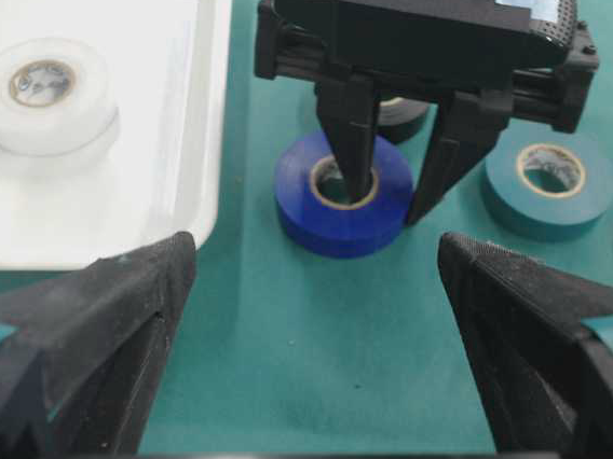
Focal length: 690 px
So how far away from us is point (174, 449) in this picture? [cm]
Depth: 30.0 centimetres.
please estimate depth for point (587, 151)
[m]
Its depth is about 0.379 metres.
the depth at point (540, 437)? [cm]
About 12.4 centimetres from the camera.
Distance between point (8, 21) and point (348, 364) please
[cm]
roughly 31.8 centimetres
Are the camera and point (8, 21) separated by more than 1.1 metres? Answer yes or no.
no
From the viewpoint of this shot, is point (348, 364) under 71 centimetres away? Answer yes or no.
yes
